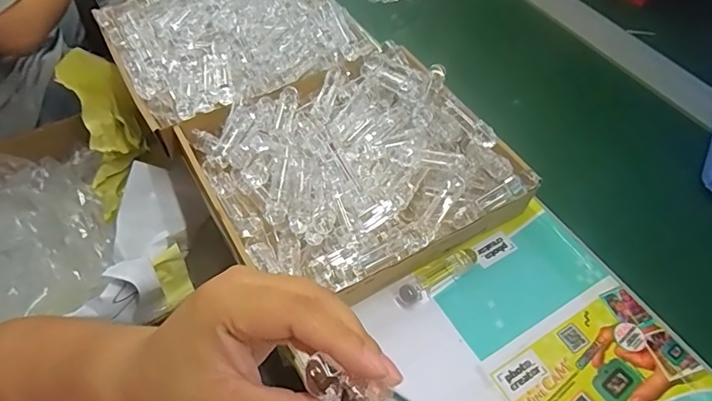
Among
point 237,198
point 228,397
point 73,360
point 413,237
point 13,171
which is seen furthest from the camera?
point 13,171

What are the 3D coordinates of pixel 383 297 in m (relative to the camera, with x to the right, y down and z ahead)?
(0.028, 0.100, 0.498)

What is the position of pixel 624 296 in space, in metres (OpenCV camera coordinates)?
(0.279, 0.100, 0.508)

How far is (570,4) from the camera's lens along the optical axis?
35.93 inches

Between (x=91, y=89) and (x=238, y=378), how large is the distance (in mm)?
622

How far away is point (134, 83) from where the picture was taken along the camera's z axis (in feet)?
1.891

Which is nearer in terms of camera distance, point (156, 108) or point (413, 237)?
point (413, 237)

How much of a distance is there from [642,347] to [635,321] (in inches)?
1.05

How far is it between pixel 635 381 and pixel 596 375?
36 mm

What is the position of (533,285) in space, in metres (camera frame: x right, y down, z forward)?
(0.186, 0.089, 0.513)

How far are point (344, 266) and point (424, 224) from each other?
0.324 feet

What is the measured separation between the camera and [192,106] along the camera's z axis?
0.564 metres

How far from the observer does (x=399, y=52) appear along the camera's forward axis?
0.636 meters

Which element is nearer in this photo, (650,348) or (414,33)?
(650,348)

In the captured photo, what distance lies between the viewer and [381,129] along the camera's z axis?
1.871 ft

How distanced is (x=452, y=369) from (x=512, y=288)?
112mm

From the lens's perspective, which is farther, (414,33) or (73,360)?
(414,33)

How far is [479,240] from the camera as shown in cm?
54.3

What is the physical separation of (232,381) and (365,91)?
0.434 metres

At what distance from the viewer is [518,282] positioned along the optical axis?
51.4 cm

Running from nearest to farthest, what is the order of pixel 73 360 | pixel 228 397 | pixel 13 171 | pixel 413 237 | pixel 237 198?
pixel 228 397 < pixel 73 360 < pixel 413 237 < pixel 237 198 < pixel 13 171

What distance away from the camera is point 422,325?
1.582ft

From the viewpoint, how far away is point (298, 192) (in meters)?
0.501
